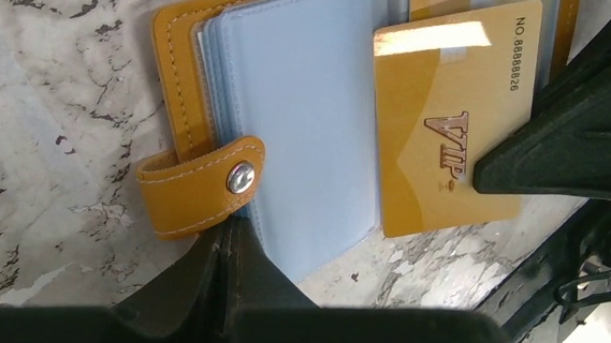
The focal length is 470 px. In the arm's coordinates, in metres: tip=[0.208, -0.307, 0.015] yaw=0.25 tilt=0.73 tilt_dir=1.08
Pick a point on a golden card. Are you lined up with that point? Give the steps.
Golden card: pixel (455, 60)
Where the gripper would land, going straight down: (219, 219)
Error right in the picture: about 0.076 m
Error up in the picture: about 0.049 m
Picture right, in the arm's axes = (cos(yaw), sin(yaw)) = (cos(0.25), sin(0.25)) = (0.969, 0.247)
Picture up, in the arm's axes = (-sin(yaw), cos(yaw)) = (-0.247, 0.969)
Move = error right * picture right + error up * picture up = 0.076 * (0.969, 0.247) + 0.049 * (-0.247, 0.969) = (0.062, 0.066) m
New position = tip + move = (0.208, -0.307) + (0.062, 0.066) = (0.270, -0.241) m
Distance to move = sqrt(0.062^2 + 0.066^2) = 0.091 m
Lined up (within 0.02 m)? 0.091 >= 0.02, so no
